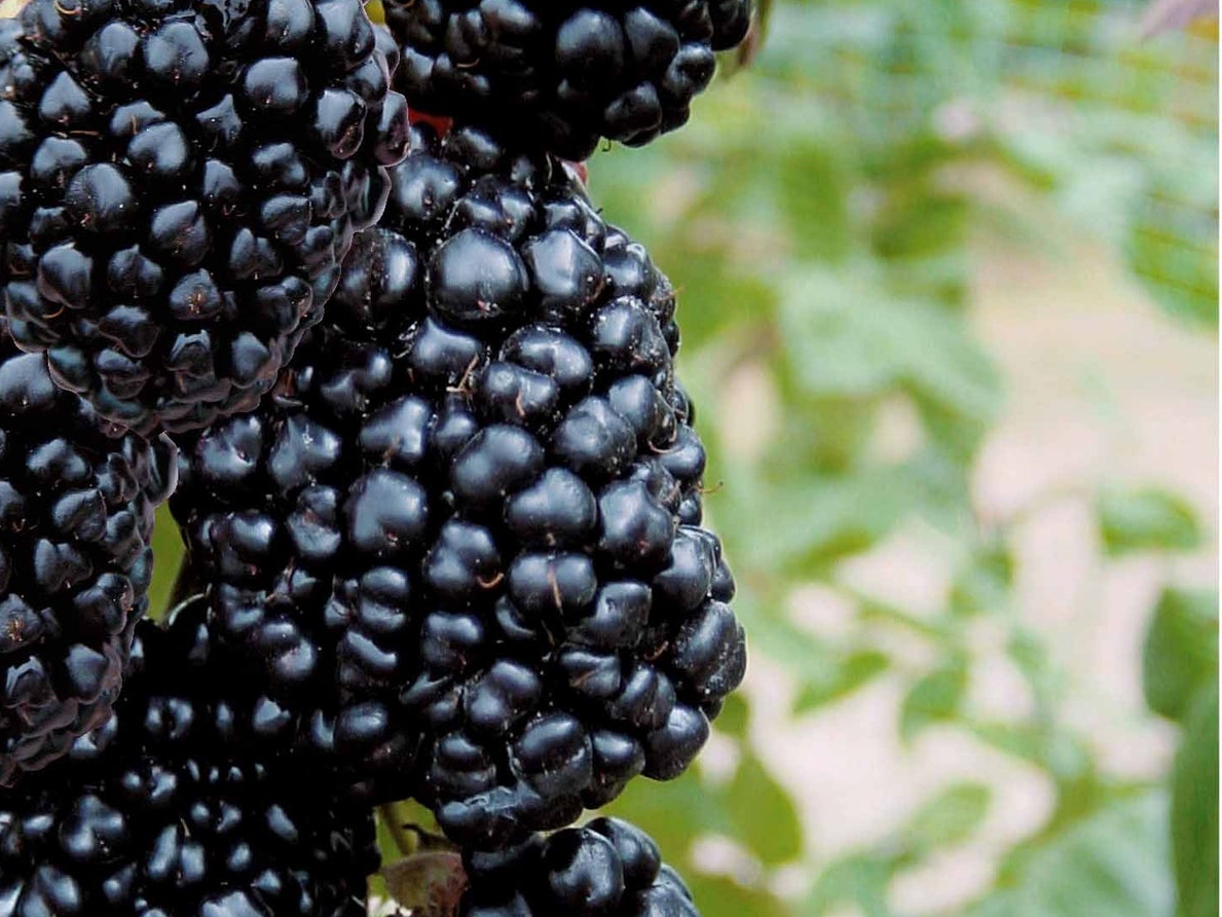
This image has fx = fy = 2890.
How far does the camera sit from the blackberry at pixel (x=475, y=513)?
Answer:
0.150m
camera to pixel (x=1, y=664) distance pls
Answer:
0.153m
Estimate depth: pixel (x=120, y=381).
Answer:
0.146m
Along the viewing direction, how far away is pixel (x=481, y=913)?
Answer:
0.157m
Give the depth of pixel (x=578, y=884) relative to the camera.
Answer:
0.156m
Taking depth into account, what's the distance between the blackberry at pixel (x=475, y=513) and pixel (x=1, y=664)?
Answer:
0.026m
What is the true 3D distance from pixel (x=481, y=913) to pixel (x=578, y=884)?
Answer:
0.006m
